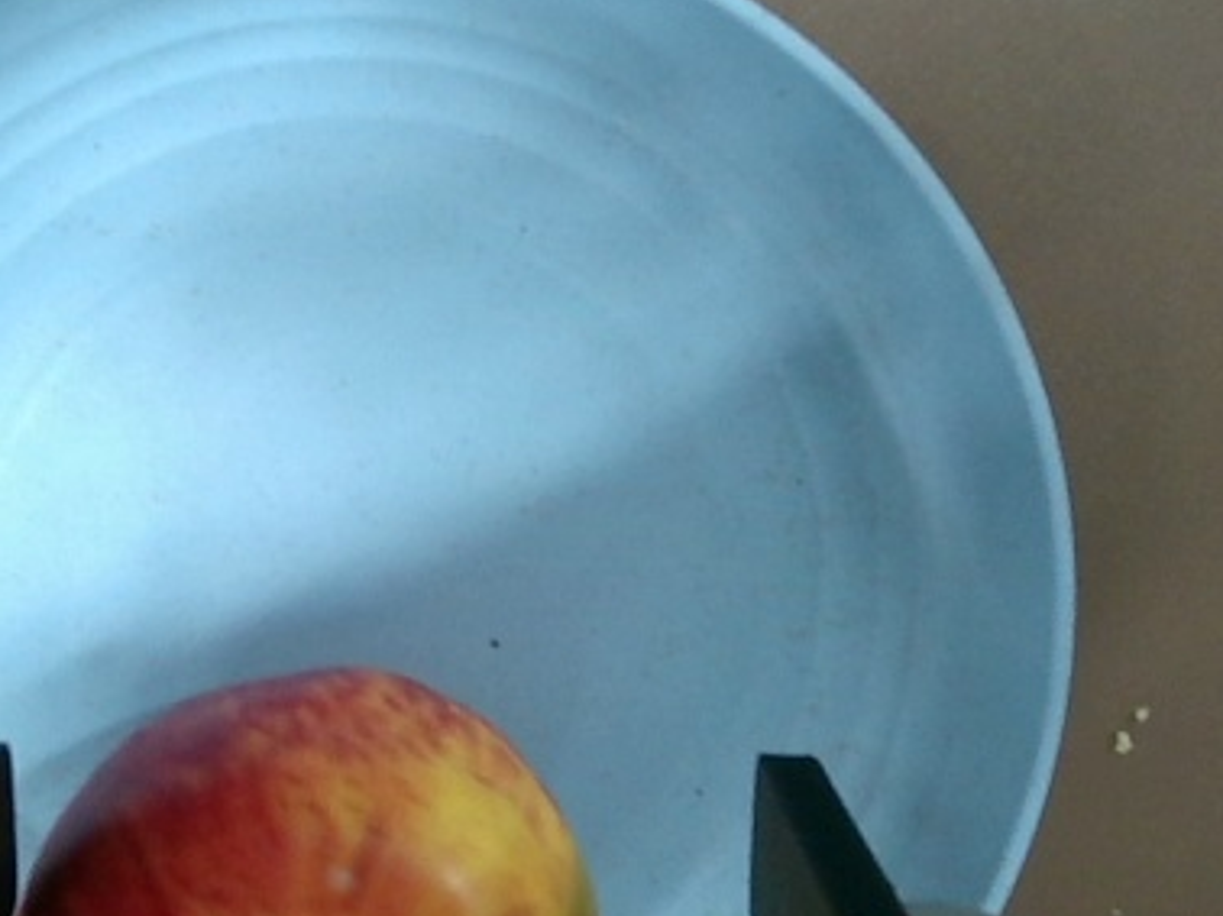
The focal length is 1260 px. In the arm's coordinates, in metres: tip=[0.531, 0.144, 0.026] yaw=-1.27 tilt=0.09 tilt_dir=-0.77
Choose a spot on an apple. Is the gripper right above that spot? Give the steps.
Apple: at (296, 898)
Going straight down, the gripper lands at: (387, 827)
Gap right in the picture ~ -0.010 m
Gap up in the picture ~ 0.005 m, after correcting for the viewing angle (in raw pixels, the point is below the landing spot)
Picture right, in the arm's axes = (cos(yaw), sin(yaw)) = (cos(-1.27), sin(-1.27)) = (0.296, -0.955)
Picture up, in the arm's axes = (-sin(yaw), cos(yaw)) = (0.955, 0.296)
Move = gap right * picture right + gap up * picture up = -0.010 * (0.296, -0.955) + 0.005 * (0.955, 0.296) = (0.002, 0.011) m
Target = tip + move = (0.531, 0.144) + (0.002, 0.011) = (0.533, 0.155) m
Length of the move = sqrt(0.002**2 + 0.011**2) = 0.011 m
Lined up (within 0.02 m)? 0.011 < 0.02, so yes
